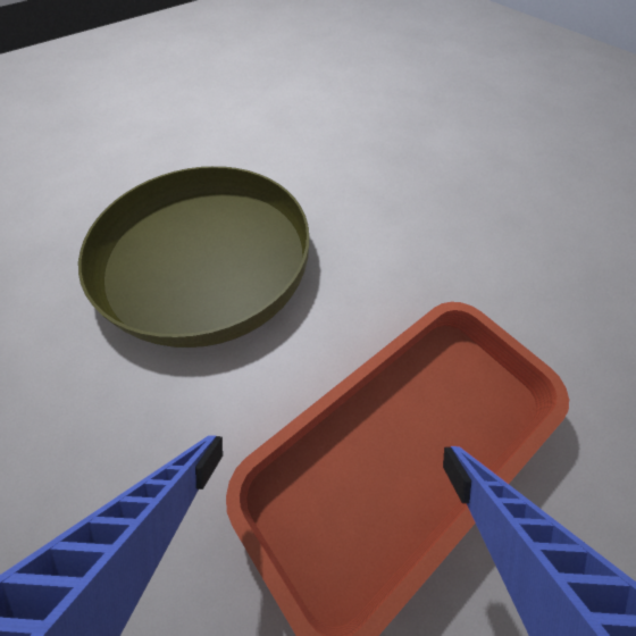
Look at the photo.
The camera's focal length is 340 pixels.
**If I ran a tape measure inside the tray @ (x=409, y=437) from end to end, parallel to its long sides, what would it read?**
15.4 centimeters

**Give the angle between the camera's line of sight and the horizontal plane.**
59°

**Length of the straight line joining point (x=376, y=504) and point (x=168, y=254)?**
20.5 centimeters

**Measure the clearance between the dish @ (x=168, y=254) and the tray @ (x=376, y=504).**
6.1 centimeters

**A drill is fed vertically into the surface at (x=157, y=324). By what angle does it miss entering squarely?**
0°

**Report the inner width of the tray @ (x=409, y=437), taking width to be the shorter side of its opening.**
7.0 centimeters

